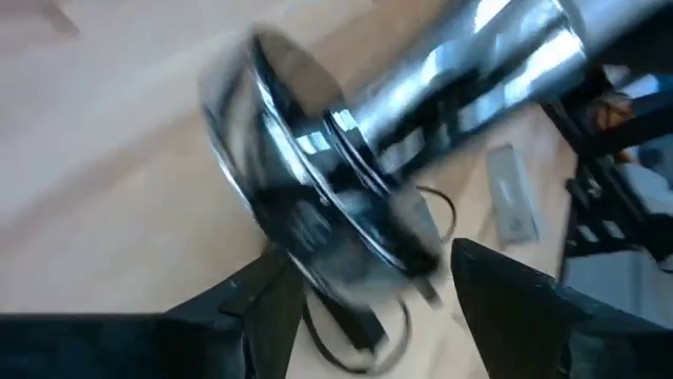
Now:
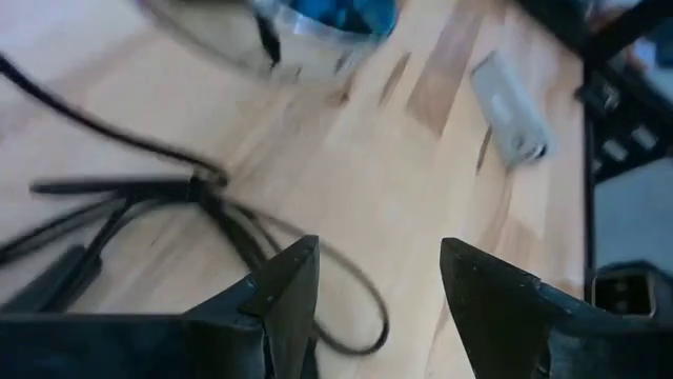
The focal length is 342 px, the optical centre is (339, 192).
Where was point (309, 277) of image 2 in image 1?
on the gripper
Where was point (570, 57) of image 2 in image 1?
[567, 149]
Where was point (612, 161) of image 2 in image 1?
[586, 241]
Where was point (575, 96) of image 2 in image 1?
[566, 187]
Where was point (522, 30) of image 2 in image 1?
[532, 118]
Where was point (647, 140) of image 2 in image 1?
[615, 231]
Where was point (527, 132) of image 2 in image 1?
[524, 219]
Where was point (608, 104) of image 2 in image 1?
[590, 195]
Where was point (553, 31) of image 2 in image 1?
[558, 123]
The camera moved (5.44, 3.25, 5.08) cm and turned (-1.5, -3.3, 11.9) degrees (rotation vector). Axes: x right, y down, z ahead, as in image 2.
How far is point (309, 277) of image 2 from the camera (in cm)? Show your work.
In image 1: it moves with the camera, so can't triangulate
Depth ≈ 9.0 cm
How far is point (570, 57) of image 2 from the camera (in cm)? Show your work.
In image 1: (567, 149)
Lens distortion: small
Without the rotation = (567, 149) rotated by (1.5, 3.3, -11.9) degrees = (582, 88)
Parallax in y = 88 - 57 = 31 px
Pixels from centre = 88 - 192 = -104 px
Depth = (focal length × move down - pixels from centre × move ahead) / parallax = (342 × 3.25 - (-104) × 5.08) / 31 = (1111.5 - (-528.32)) / 31 = 1639.82 / 31 = 52.9 cm
